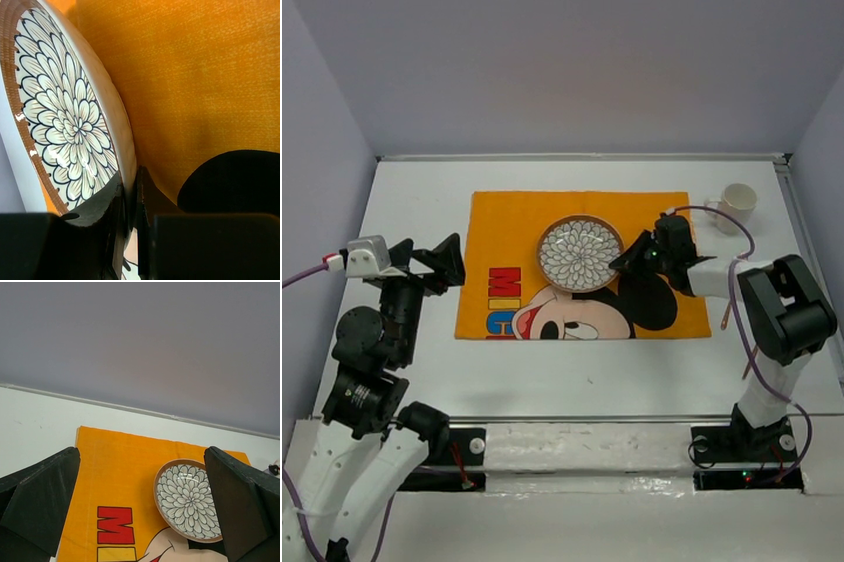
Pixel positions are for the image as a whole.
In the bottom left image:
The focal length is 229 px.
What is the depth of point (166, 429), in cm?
74.9
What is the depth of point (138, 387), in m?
0.738
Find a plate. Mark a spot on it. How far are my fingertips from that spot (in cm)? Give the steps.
Where the fingertips would meet: at (142, 450), depth ≈ 14.9 cm
Plate: at (187, 499), depth ≈ 55.6 cm
Ahead = object depth - fingertip depth = 55.6 - 14.9 = 40.7 cm
Right of the fingertips ≈ 9.5 cm
Down from the fingertips ≈ 16.4 cm
Total distance = sqrt(ahead^2 + right^2 + down^2) = sqrt(40.7^2 + 9.5^2 + 16.4^2) = 44.9 cm
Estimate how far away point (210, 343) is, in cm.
66.4
